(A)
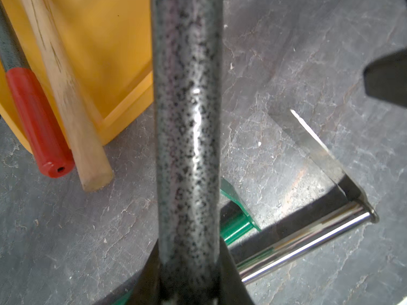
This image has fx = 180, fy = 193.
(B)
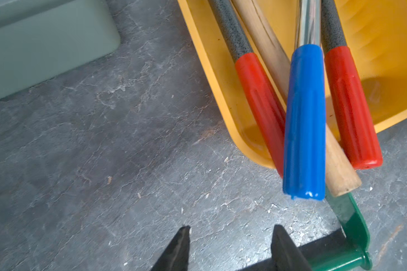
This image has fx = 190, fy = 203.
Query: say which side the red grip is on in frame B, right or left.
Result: right
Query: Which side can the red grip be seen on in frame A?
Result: left
